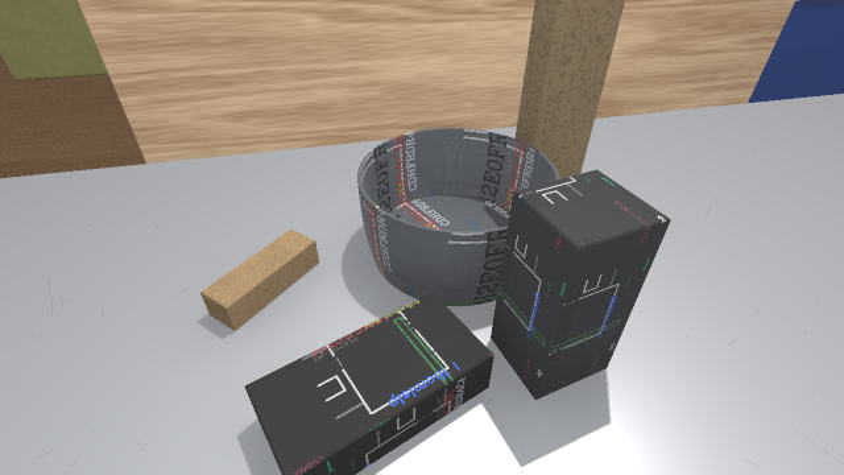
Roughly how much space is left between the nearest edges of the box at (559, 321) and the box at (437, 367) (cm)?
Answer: ~2 centimeters
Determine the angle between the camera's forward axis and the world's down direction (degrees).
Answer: ~51 deg
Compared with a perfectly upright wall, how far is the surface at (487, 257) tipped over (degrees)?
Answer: ~2 deg
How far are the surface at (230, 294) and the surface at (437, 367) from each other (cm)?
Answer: ~13 centimeters
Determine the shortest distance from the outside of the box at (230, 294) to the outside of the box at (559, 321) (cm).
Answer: ~12 centimeters
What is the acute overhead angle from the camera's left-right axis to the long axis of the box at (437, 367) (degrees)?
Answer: ~34 deg
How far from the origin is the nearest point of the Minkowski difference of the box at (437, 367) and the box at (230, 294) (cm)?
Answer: ~6 centimeters
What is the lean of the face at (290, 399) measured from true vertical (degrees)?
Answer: ~90 deg
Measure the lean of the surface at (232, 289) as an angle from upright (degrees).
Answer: ~90 deg
